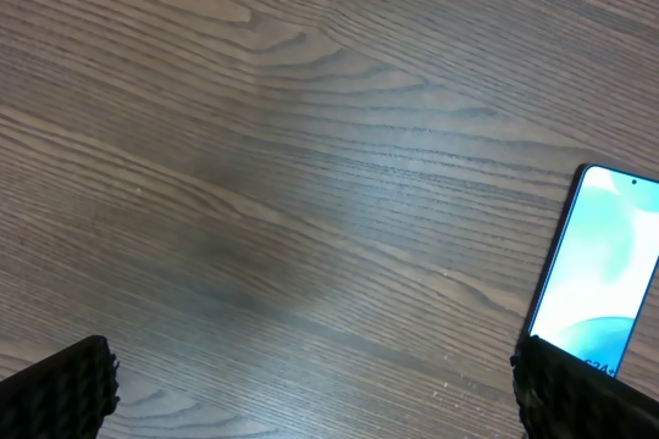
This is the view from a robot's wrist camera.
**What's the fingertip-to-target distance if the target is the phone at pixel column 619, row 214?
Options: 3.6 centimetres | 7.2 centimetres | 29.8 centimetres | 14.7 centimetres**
29.8 centimetres

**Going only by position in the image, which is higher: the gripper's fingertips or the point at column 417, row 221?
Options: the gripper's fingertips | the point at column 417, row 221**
the point at column 417, row 221

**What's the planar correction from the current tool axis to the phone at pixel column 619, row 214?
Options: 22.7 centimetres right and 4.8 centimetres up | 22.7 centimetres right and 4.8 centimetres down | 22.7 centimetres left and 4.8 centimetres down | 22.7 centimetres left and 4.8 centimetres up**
22.7 centimetres right and 4.8 centimetres down

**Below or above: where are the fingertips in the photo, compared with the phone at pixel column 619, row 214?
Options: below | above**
below

